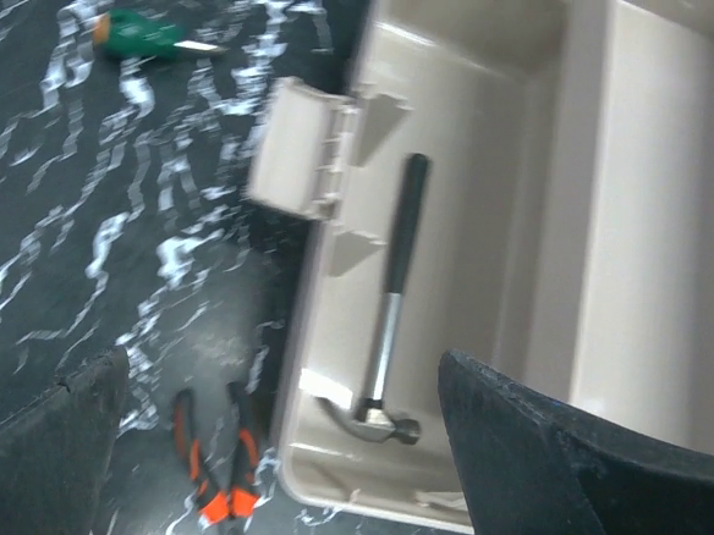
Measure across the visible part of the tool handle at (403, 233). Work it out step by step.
True span ~ 12.5 cm
Edge pixels: (392, 292), (419, 154)
Span in pixels = sqrt((419 - 392)**2 + (292 - 154)**2) = 141 px
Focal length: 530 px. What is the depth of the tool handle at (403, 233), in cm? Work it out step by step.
Depth = focal length * true span / span in pixels = 530 * 12.5 / 141 = 47.0 cm
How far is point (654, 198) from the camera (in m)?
0.37
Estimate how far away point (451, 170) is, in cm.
47.4
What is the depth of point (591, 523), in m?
0.08
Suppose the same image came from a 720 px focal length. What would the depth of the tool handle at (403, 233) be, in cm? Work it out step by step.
Depth = focal length * true span / span in pixels = 720 * 12.5 / 141 = 63.8 cm
